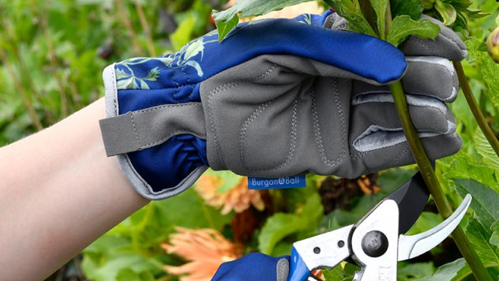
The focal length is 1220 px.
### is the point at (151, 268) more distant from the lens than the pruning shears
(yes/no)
yes

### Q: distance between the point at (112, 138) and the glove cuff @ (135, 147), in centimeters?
1.5 cm

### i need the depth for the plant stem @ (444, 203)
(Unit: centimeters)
68.5 cm

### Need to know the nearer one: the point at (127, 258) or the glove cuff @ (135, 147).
the glove cuff @ (135, 147)

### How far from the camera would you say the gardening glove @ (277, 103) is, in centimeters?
76.0 cm

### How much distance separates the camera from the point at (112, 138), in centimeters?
75.4 cm

